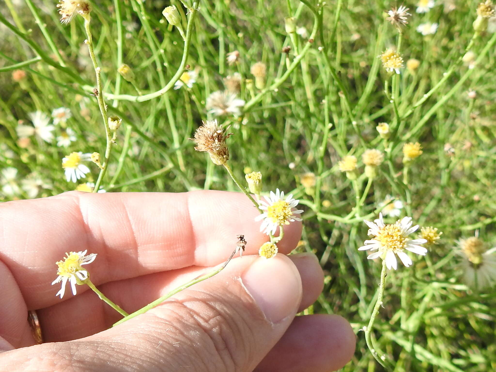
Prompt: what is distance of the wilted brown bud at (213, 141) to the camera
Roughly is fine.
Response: Roughly 13 cm.

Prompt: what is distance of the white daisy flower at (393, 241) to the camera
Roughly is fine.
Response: Roughly 14 cm.

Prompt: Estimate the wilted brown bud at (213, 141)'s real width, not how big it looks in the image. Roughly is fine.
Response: Roughly 1 cm.

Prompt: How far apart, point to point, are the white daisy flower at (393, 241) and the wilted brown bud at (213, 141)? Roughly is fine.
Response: Roughly 5 cm.

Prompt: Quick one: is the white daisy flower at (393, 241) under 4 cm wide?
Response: Yes.

